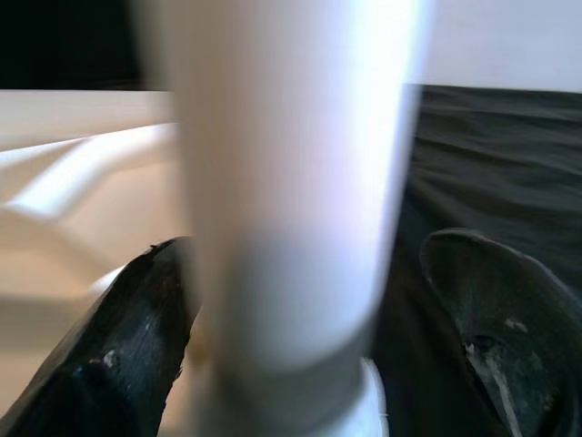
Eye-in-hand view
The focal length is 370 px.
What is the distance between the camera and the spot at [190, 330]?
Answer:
~7.1 cm
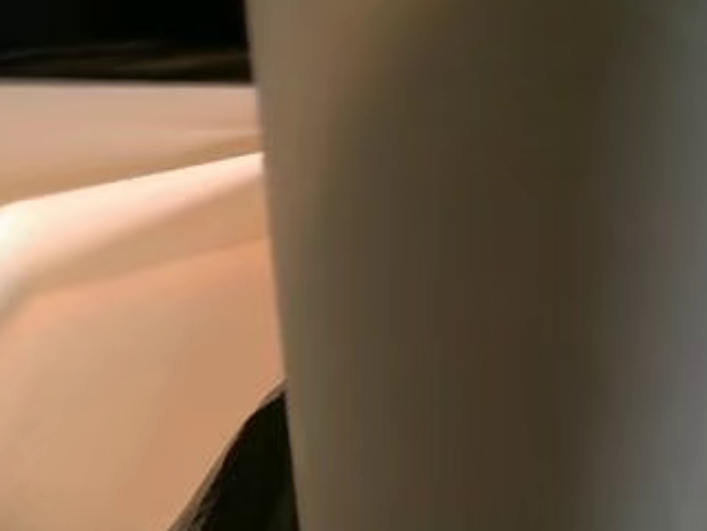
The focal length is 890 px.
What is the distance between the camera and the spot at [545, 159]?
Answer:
~4.7 cm
